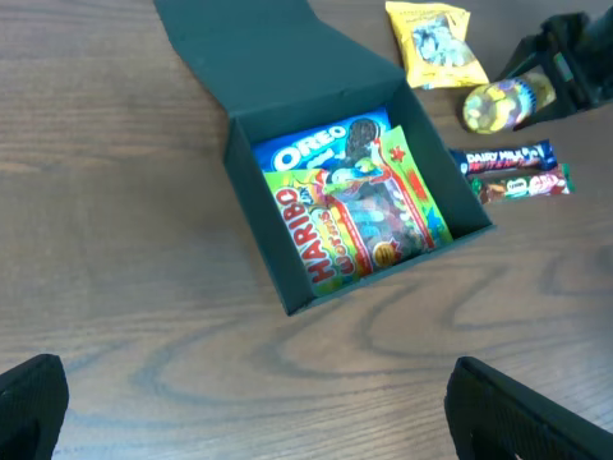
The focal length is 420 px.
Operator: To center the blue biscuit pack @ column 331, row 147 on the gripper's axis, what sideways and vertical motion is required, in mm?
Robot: right 82 millimetres; down 41 millimetres
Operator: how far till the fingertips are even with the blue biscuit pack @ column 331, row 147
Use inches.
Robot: approx. 14.2 inches
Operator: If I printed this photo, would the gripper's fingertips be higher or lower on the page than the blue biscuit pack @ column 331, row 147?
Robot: lower
